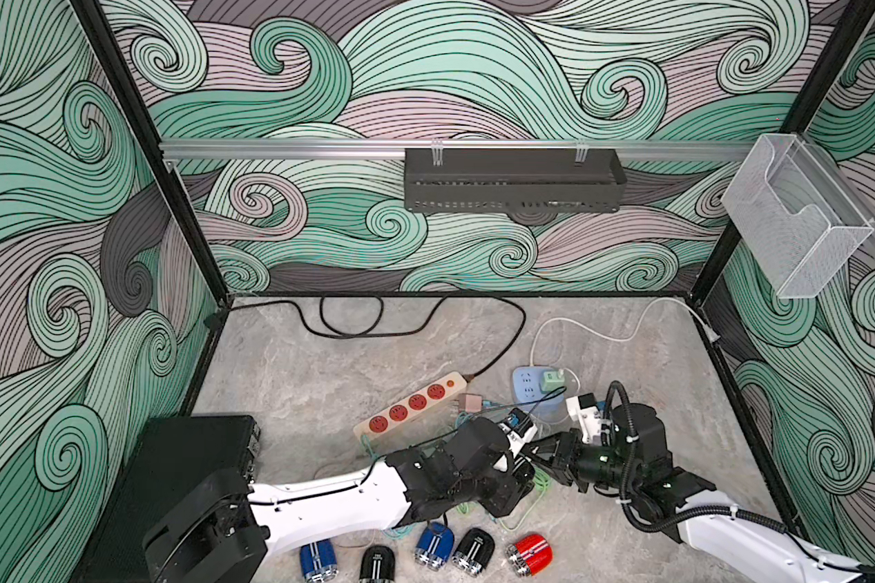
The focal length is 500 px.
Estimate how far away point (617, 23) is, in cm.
82.4
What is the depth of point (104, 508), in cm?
84.4
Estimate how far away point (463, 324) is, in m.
1.183
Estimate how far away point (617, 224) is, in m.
1.131
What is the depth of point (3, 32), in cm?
65.3
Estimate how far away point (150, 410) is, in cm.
98.4
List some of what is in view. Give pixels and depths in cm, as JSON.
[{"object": "black electric shaver", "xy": [475, 548], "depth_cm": 82.0}, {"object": "white power strip cable", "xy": [712, 335], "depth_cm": 119.0}, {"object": "black power strip cable", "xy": [342, 313], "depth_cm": 120.8}]
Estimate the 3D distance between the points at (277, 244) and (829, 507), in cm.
120.2
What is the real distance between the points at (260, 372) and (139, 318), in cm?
25.4
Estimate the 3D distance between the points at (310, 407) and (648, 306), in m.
0.822
